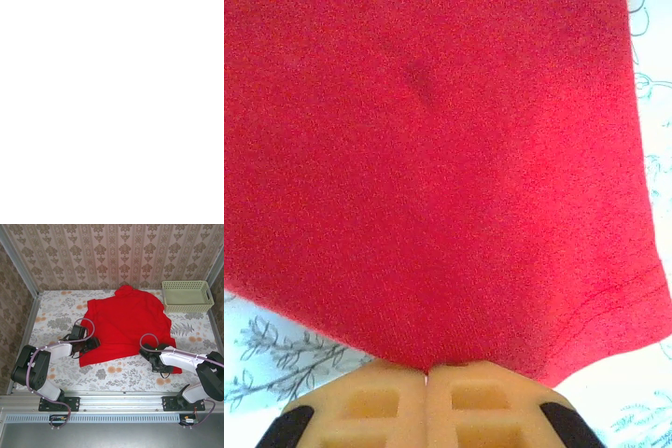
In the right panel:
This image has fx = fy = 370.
* **the red cloth at x=400, y=168 relative offset (hand frame):** Left by 0.6 cm, up by 4.4 cm, forward by 2.4 cm.
